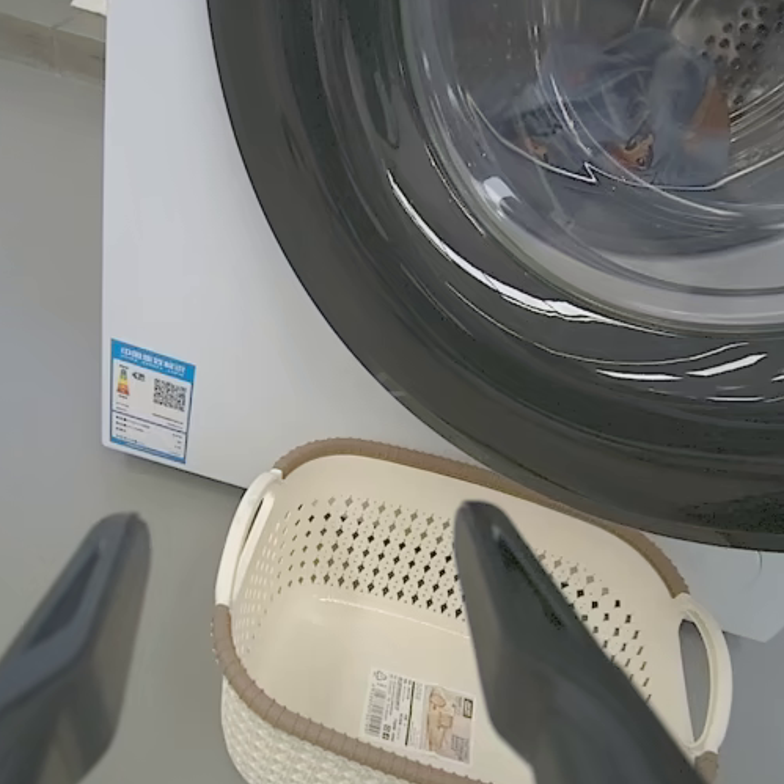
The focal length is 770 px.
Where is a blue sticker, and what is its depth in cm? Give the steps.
Position in the image: (146, 376)
Edges: (110, 398), (190, 406)
Span in the image = sqrt((190 - 110)^2 + (406 - 398)^2) = 80 px
Real span: about 6.5 cm
Distance from the camera = focal length * real span / span in the image = 770 * 6.5 / 80 = 62.6 cm
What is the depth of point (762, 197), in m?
0.422
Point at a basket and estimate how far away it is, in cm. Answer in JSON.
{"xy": [349, 556], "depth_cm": 58.4}
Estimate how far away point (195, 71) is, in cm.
43.1
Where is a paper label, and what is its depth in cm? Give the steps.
Position in the image: (420, 714)
Edges: (367, 704), (471, 727)
Span in the image = sqrt((471 - 367)^2 + (727 - 704)^2) = 107 px
Real span: about 7.4 cm
Distance from the camera = focal length * real span / span in the image = 770 * 7.4 / 107 = 53.3 cm
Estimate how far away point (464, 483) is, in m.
0.534
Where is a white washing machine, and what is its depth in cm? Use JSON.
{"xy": [523, 208], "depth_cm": 44.1}
